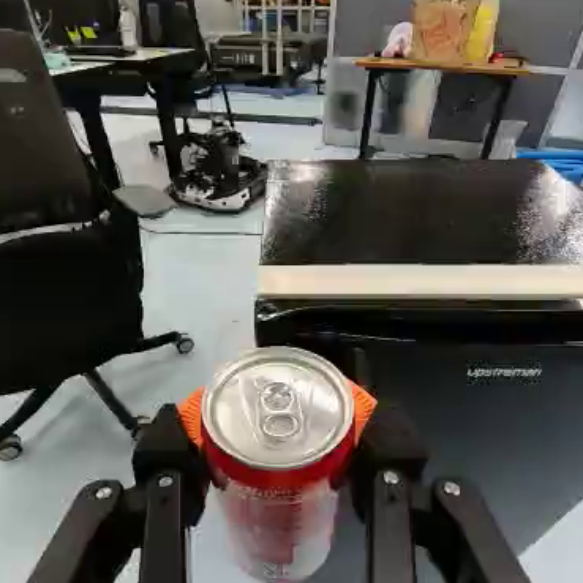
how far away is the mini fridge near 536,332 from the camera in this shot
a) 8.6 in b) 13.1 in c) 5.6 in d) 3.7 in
b
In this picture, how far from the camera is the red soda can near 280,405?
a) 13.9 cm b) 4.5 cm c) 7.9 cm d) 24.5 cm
a
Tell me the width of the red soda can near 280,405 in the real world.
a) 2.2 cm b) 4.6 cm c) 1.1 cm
b
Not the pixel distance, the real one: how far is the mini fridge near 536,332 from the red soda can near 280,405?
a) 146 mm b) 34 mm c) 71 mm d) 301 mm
d
